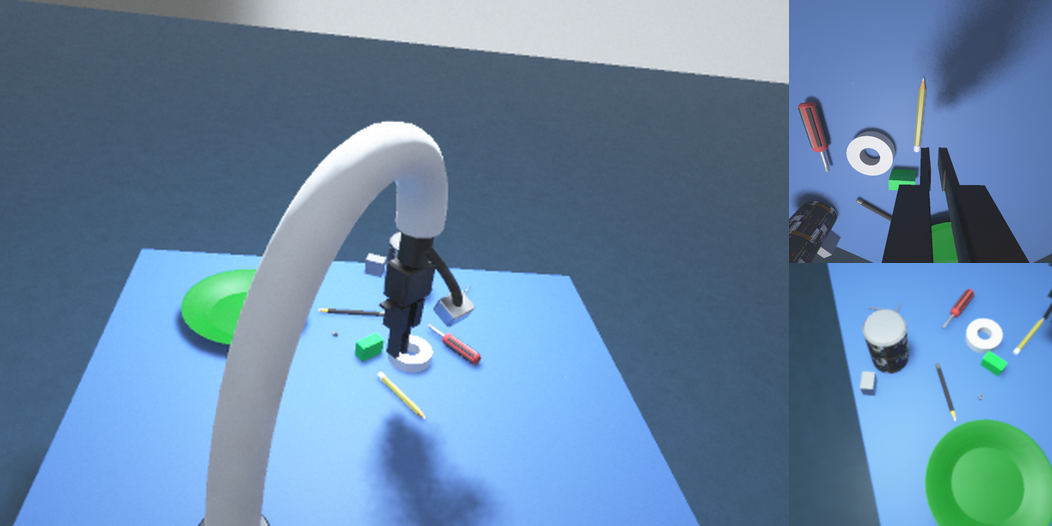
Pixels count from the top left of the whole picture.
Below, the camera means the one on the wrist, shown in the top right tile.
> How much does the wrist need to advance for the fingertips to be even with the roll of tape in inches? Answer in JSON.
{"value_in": 3.0}
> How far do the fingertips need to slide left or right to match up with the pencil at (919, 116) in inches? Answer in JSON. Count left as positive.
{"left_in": 0.6}
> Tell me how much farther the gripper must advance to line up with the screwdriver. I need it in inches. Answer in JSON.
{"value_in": 2.6}
